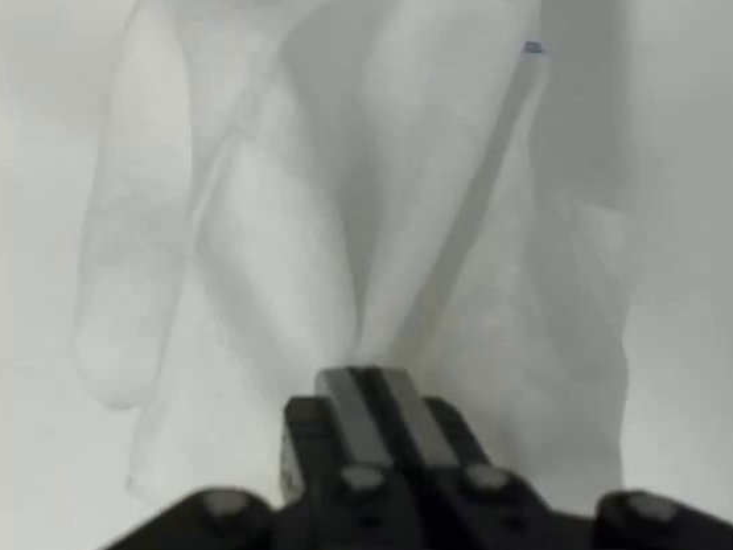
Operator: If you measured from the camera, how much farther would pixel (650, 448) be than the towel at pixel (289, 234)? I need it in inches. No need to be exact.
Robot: 11
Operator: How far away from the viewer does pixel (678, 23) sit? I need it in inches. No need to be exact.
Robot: 17
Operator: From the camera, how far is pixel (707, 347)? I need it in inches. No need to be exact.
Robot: 17
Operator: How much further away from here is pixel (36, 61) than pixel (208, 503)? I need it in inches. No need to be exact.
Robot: 13
